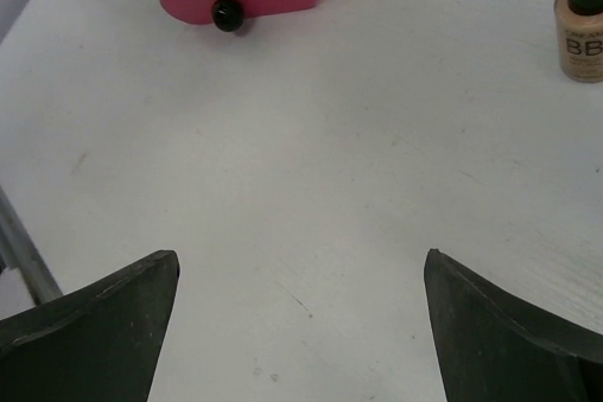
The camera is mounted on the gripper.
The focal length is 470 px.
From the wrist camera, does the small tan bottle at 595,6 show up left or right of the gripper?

right

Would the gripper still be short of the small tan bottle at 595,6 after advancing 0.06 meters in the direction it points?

yes

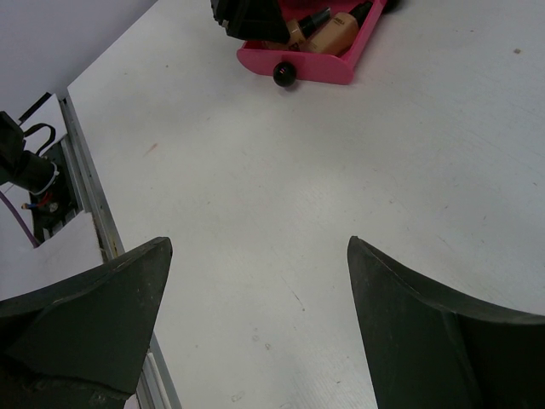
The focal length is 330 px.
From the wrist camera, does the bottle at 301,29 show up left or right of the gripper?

right

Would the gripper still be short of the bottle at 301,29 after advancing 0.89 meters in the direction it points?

no

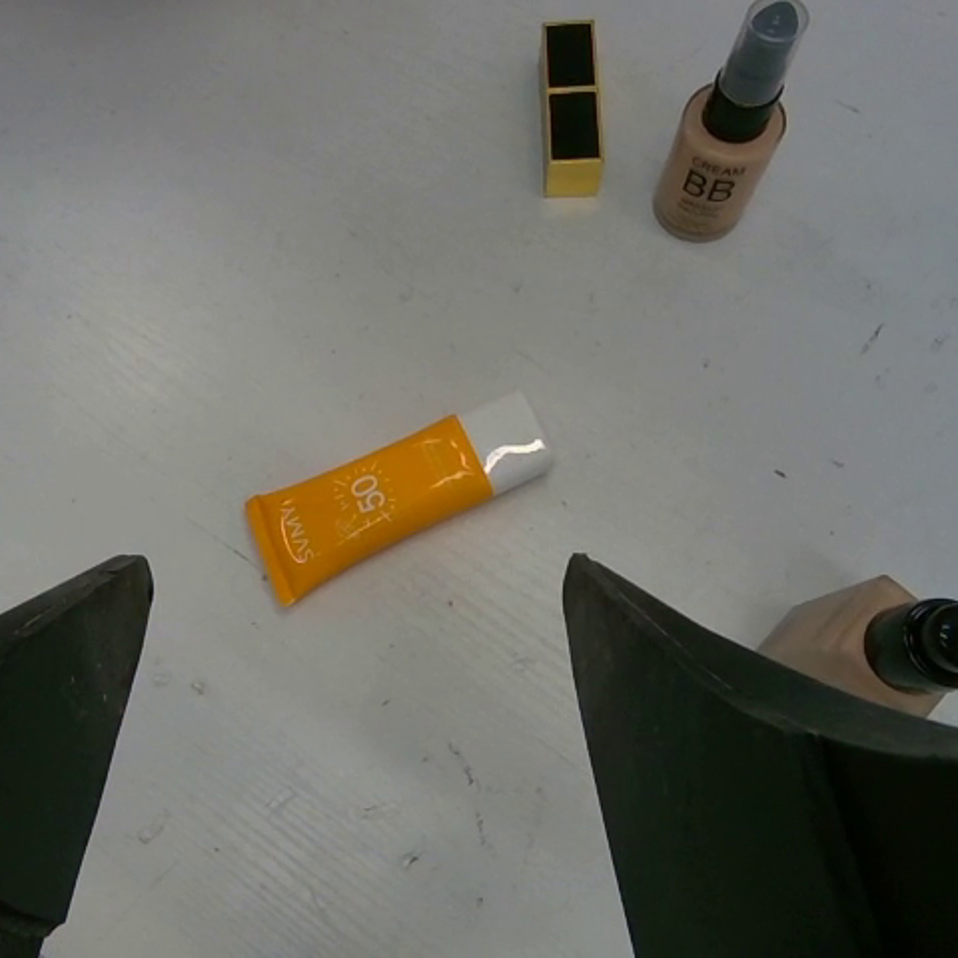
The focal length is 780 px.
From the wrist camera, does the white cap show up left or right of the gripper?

right

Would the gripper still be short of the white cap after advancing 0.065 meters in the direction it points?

yes

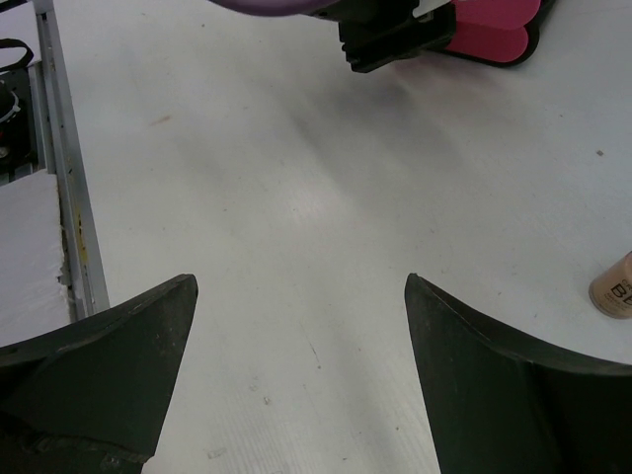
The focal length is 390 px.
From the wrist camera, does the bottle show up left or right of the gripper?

right

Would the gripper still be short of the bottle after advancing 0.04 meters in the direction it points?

yes

